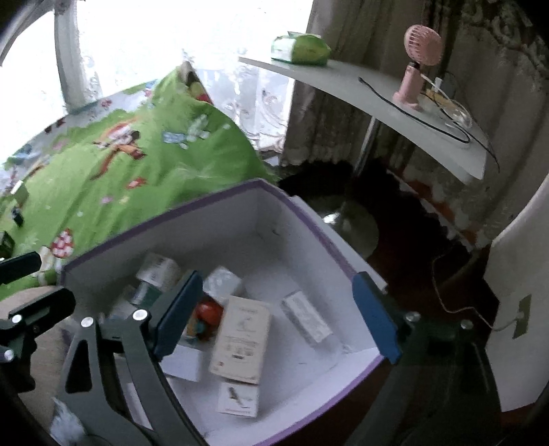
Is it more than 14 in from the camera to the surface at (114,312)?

no

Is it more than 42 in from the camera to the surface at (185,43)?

no

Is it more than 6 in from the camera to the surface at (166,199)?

yes

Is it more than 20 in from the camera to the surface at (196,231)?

no

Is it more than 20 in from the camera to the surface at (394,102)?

no

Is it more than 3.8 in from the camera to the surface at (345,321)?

yes

